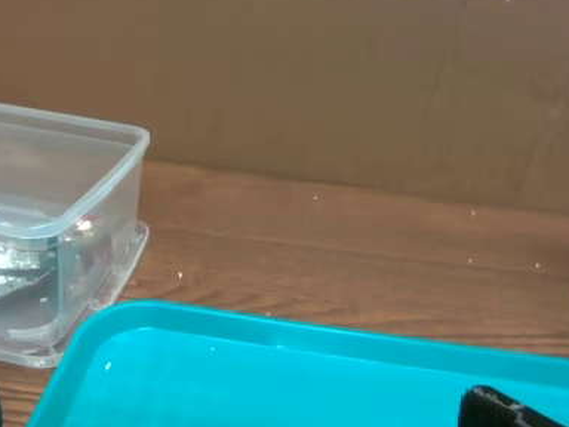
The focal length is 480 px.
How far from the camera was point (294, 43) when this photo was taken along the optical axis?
0.552 m

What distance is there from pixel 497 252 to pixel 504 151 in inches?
5.87

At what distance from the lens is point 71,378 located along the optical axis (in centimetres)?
27.3

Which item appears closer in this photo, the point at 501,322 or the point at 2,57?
the point at 501,322

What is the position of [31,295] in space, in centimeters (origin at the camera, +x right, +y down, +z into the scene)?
(-15.1, 4.9, 27.0)

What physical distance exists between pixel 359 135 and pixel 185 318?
354mm

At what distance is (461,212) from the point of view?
614mm

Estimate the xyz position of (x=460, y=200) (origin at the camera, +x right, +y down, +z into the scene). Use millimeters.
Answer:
(223, -15, 648)

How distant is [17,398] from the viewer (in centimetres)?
26.5

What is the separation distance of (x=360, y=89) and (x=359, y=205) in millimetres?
134

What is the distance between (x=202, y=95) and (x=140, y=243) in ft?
0.766

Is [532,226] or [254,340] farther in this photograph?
[532,226]

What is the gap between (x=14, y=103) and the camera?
57.2cm

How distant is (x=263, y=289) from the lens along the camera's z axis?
40.3cm

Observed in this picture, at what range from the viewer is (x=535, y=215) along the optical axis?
643 mm

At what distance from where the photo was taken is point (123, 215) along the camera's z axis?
14.23 inches

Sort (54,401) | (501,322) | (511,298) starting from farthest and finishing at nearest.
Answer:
(511,298), (501,322), (54,401)

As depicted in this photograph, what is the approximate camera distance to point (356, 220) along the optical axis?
550 millimetres

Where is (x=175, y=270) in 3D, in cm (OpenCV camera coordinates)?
(-9.4, 4.9, 40.6)

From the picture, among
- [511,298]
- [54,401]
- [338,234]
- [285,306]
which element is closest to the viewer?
[54,401]

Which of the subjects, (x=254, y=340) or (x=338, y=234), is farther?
(x=338, y=234)

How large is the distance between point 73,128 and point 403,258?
332 mm

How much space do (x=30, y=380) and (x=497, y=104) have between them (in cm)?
56.0
